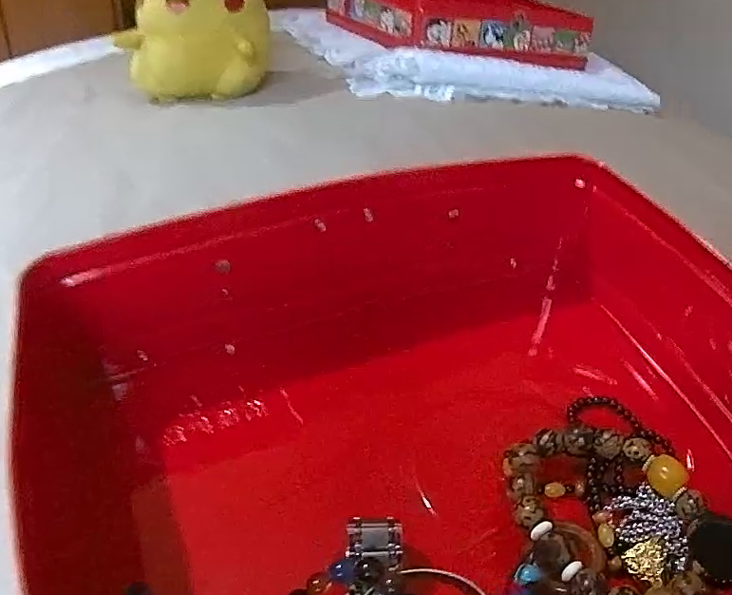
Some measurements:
depth at the spot at pixel x=691, y=163 (millimetres): 469
the spot at pixel x=680, y=484 camera depth (millimetres): 173
the spot at pixel x=374, y=393 depth from viewpoint (millimetres): 224
the spot at pixel x=470, y=371 depth (from camera) (millimetres): 237
camera-to-spot at pixel x=76, y=86 distance (millimetres): 587
lens-to-spot at pixel x=604, y=570 distance (millimetres): 161
